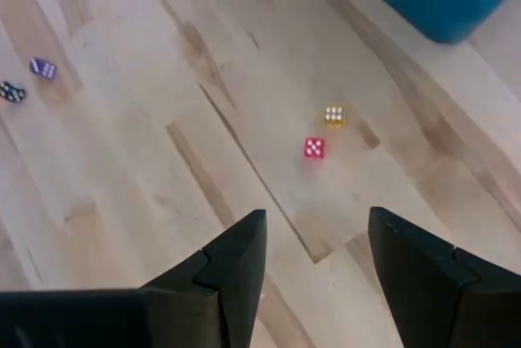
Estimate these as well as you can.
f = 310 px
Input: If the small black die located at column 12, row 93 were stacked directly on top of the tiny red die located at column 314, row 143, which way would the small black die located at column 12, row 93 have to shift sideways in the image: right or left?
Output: right
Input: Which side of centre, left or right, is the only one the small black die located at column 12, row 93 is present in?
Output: left
